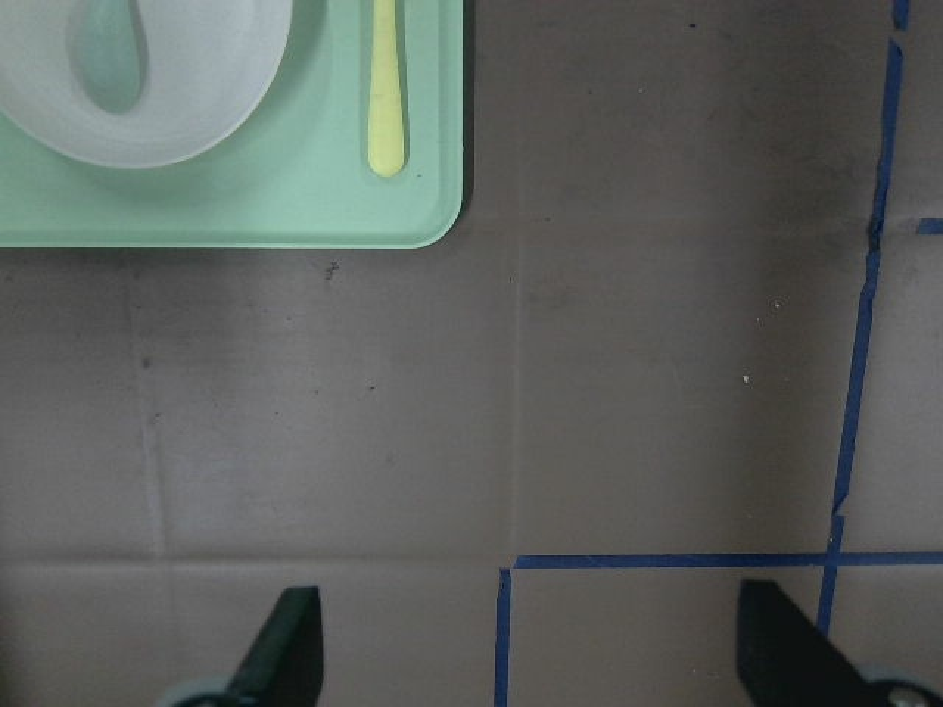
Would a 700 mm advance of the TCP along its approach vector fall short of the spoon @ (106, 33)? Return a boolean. False
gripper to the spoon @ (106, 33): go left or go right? Left.
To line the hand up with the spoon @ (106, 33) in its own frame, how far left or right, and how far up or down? 229 mm left, 218 mm up.
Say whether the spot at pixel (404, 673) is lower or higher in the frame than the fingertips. Lower.
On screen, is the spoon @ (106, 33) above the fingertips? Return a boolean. True.
